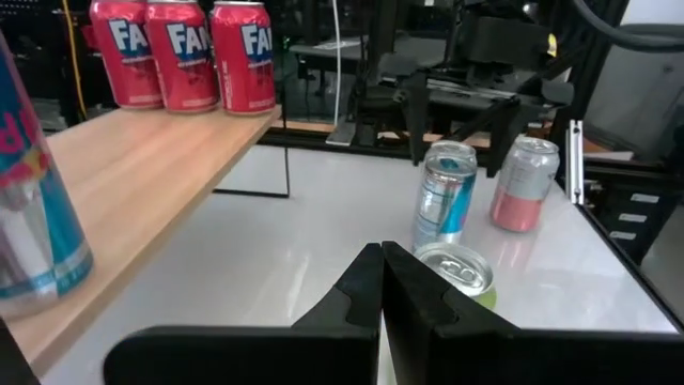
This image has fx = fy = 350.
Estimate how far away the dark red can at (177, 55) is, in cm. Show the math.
Real span ≈ 6.0 cm
Opposite edges: (155, 59), (210, 50)
Apparent span = sqrt((210 - 155)^2 + (59 - 50)^2) = 56 px
Distance = focal length * real span / apparent span = 350 * 6.0 / 56 = 37.5 cm
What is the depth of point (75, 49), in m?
2.017
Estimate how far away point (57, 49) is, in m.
2.010
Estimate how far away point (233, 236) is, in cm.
45.6
